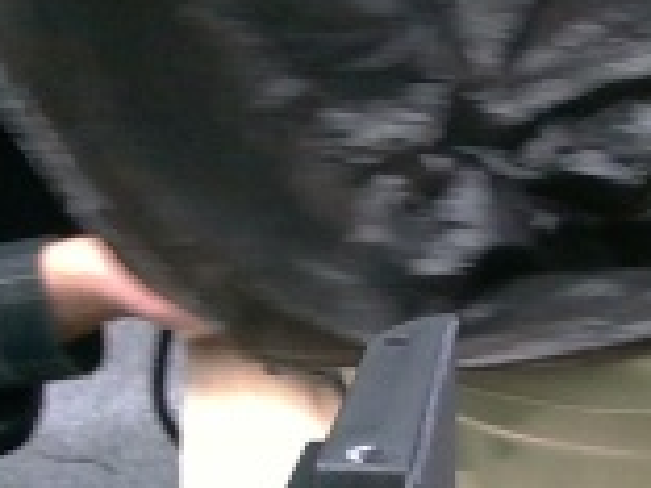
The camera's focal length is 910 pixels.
the depth at the surface at (81, 469)? -> 1.425 m
the depth at the crumpled black bag at (456, 89)? -> 0.195 m
the depth at the surface at (118, 202)? -> 0.172 m
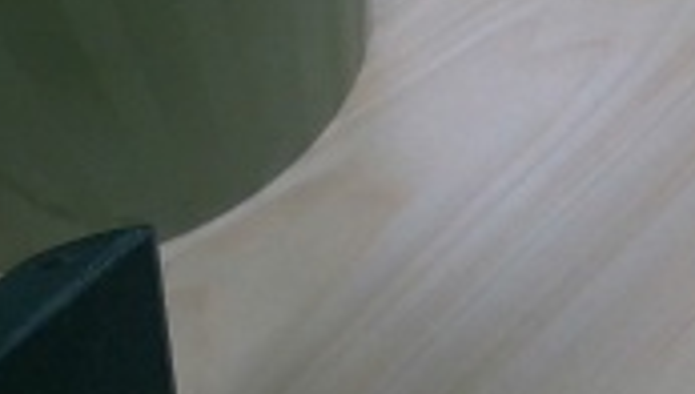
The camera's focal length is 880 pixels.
the depth at the surface at (174, 182)? -> 0.210 m
the depth at the surface at (94, 211)? -> 0.207 m
the depth at the surface at (584, 10)? -> 0.258 m
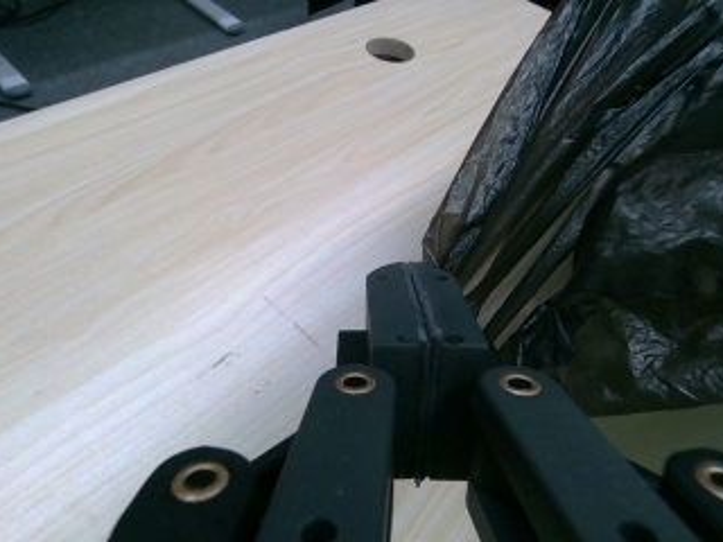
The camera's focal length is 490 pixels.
the depth at the surface at (136, 409)? -> 0.237 m
the depth at the surface at (10, 409)? -> 0.229 m
the depth at the surface at (272, 188)? -> 0.344 m
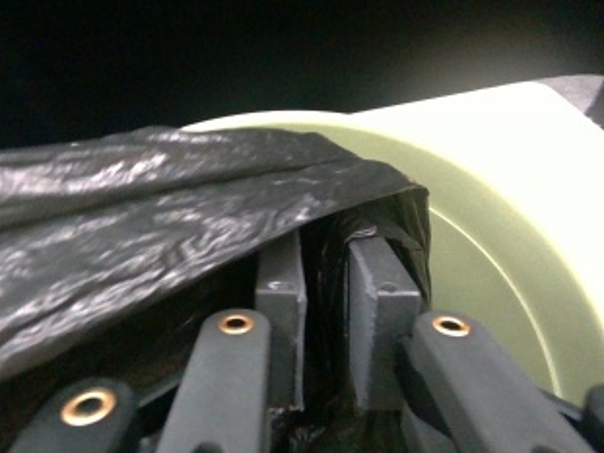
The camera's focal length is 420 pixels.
the depth at the surface at (35, 53)? -> 1.003 m
the depth at the surface at (96, 121)? -> 1.170 m
the depth at the surface at (548, 90)? -> 0.555 m
